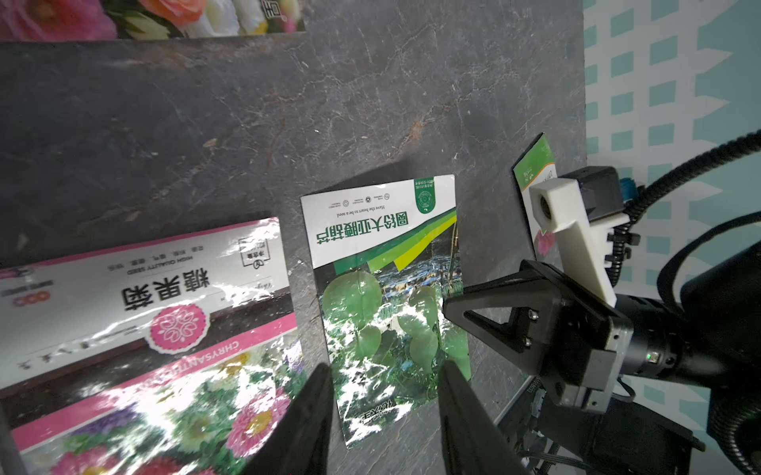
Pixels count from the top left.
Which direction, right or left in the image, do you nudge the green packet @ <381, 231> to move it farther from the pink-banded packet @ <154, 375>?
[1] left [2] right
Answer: [2]
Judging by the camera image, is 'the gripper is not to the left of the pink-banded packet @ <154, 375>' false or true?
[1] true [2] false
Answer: [1]
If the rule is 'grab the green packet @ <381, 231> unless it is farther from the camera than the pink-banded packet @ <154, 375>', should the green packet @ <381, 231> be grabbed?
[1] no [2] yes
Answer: [1]
